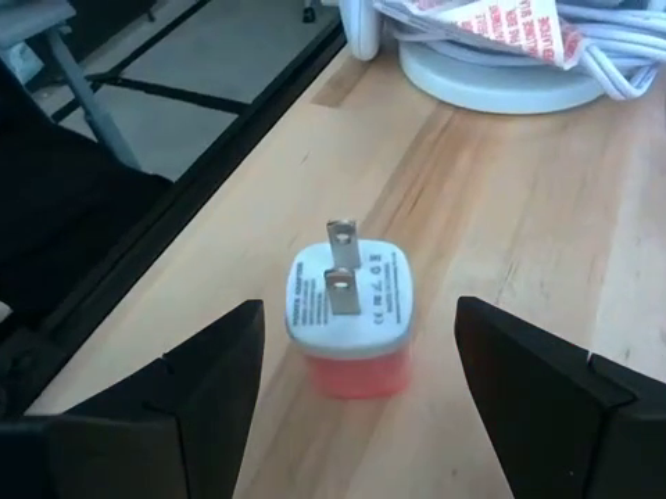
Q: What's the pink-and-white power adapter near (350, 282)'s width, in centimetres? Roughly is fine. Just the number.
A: 3
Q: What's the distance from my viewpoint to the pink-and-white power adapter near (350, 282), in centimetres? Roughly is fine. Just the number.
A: 10
